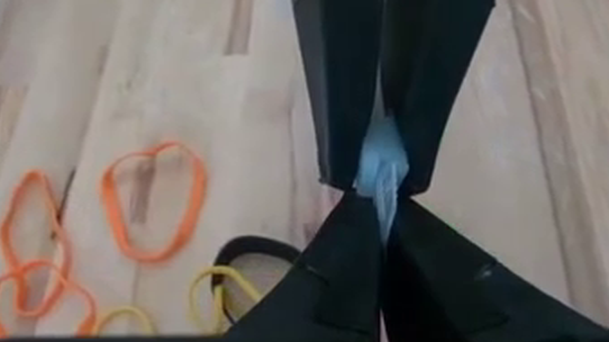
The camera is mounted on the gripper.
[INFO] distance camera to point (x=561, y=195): 29 centimetres
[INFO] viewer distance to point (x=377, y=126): 10 centimetres
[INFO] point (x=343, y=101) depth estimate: 9 centimetres
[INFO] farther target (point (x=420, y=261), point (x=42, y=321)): point (x=42, y=321)
